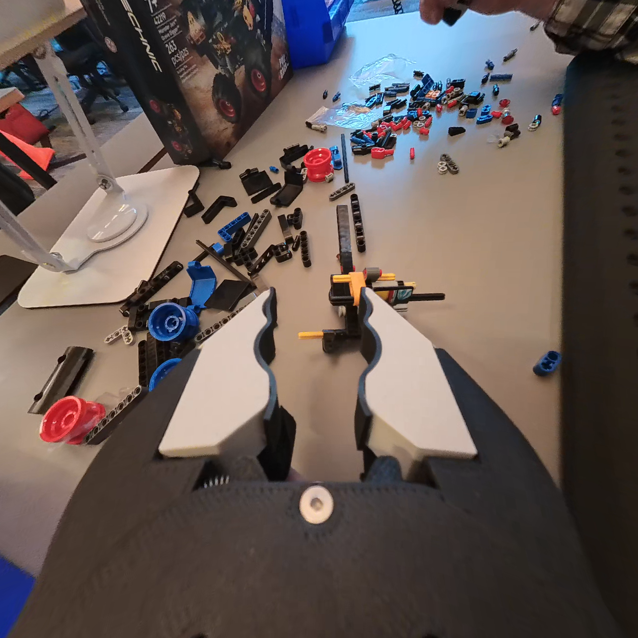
Need depth of pixel (435, 231) from the camera. -> 23 centimeters
How much further away from here is pixel (139, 342) than pixel (598, 394)? -> 9 centimeters
In this picture, how far from the camera is pixel (317, 253)? -> 25 centimeters
Between pixel (505, 634) and pixel (445, 431), what's closest to the camera? -> Pixel (505, 634)
Range to pixel (246, 150)? -> 37 centimeters
What's the 3D distance pixel (598, 394) to pixel (139, 342)? -> 31 centimeters
